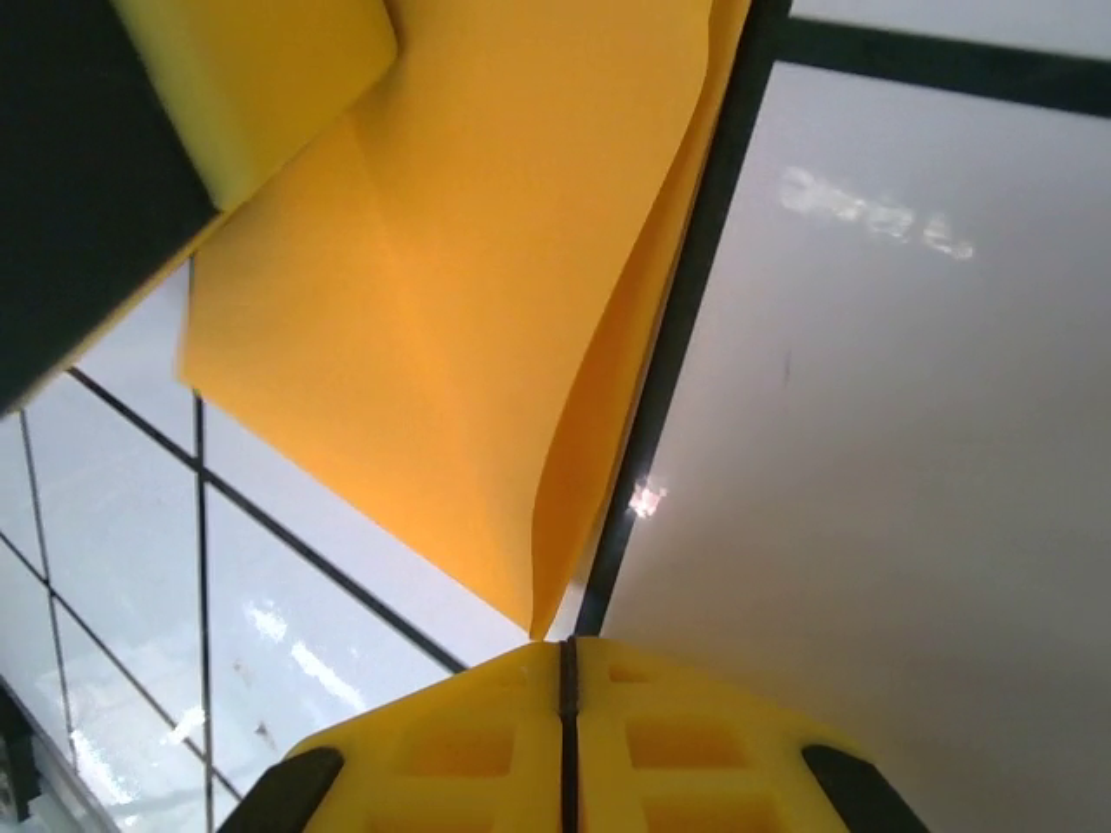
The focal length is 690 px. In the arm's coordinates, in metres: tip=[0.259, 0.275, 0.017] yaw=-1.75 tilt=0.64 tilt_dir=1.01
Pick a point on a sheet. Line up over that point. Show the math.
Sheet: at (452, 295)
Spot straight below the gripper: (598, 651)
Error right in the picture: about -0.019 m
Error up in the picture: about 0.051 m
Picture right, in the arm's axes = (cos(yaw), sin(yaw)) = (cos(-1.75), sin(-1.75)) = (-0.178, -0.984)
Picture up, in the arm's axes = (-sin(yaw), cos(yaw)) = (0.984, -0.178)
Move = error right * picture right + error up * picture up = -0.019 * (-0.178, -0.984) + 0.051 * (0.984, -0.178) = (0.054, 0.010) m
Goal = tip + move = (0.259, 0.275) + (0.054, 0.010) = (0.313, 0.285) m
Distance to move = sqrt(0.054^2 + 0.010^2) = 0.055 m
Lined up already (within 0.02 m)? 0.055 >= 0.02, so no
